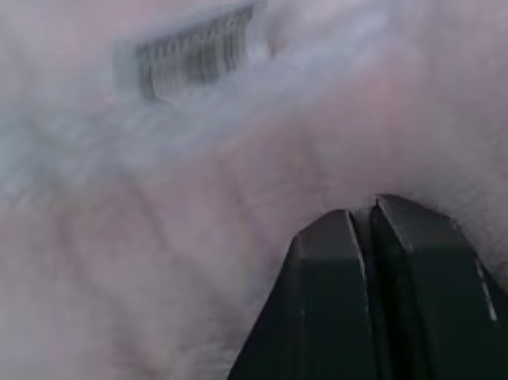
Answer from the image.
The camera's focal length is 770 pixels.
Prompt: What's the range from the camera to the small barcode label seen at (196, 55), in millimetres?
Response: Looks like 112 mm.

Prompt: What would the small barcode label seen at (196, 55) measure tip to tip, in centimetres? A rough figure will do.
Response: Roughly 2 cm.

